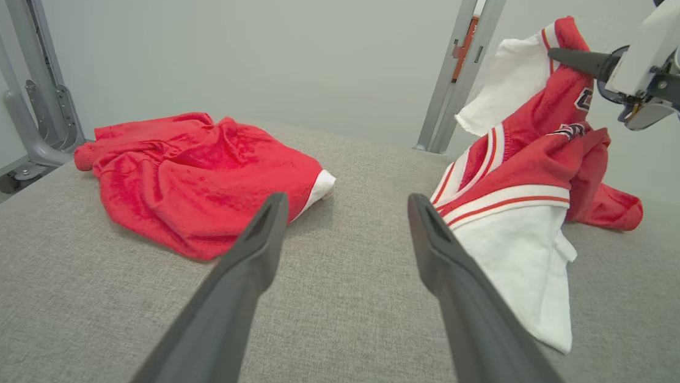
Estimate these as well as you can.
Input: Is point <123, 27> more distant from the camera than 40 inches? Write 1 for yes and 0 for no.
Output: 0
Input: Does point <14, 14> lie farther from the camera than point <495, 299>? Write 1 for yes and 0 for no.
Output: 1
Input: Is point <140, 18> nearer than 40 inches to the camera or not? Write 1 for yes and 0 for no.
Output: 1
